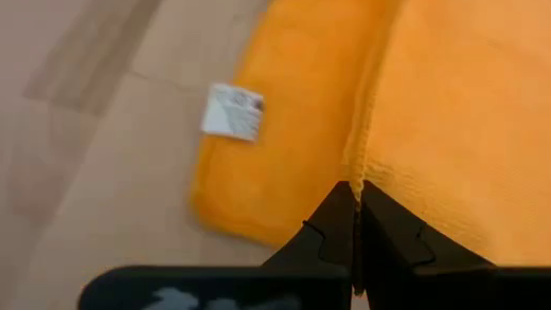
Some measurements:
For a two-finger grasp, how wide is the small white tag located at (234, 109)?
2.1 cm
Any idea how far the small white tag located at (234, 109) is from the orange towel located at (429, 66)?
9.9 cm
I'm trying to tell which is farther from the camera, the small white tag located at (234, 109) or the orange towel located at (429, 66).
The orange towel
